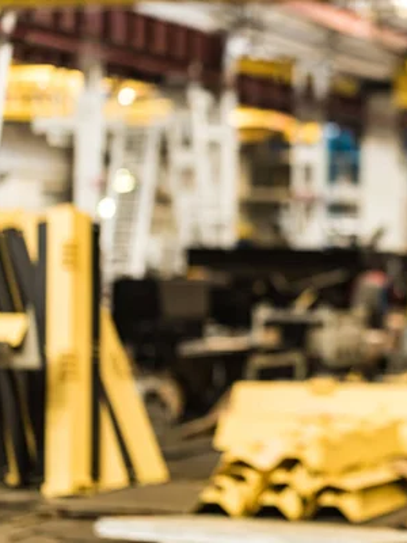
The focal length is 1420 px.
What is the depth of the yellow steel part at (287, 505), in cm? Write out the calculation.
Edge pixels: (261, 494), (315, 512)
Actual size: about 32.5 cm
Size in the image = sqrt((315 - 261)^2 + (512 - 494)^2) = 57 px
Distance = focal length * actual size / size in the image = 1420 * 32.5 / 57 = 809.6 cm
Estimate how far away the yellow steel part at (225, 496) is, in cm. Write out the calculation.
Edge pixels: (202, 490), (256, 510)
Actual size: about 32.9 cm
Size in the image = sqrt((256 - 202)^2 + (510 - 490)^2) = 58 px
Distance = focal length * actual size / size in the image = 1420 * 32.9 / 58 = 805.5 cm
